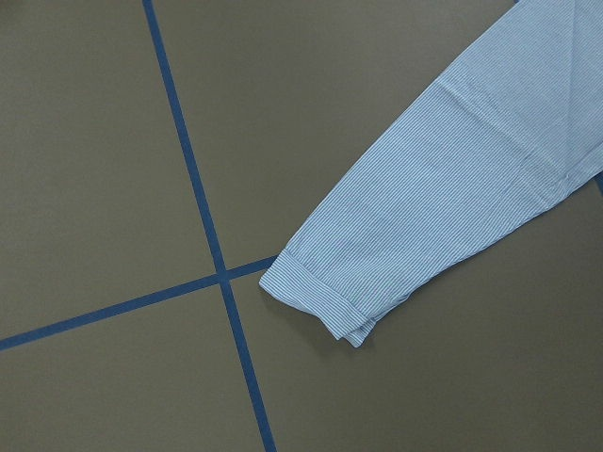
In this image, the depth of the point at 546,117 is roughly 46.7 cm.
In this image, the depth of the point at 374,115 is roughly 46.8 cm.
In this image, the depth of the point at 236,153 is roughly 46.1 cm.
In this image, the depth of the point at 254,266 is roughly 43.9 cm.
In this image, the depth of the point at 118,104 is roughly 47.1 cm.
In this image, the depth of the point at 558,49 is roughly 48.1 cm.
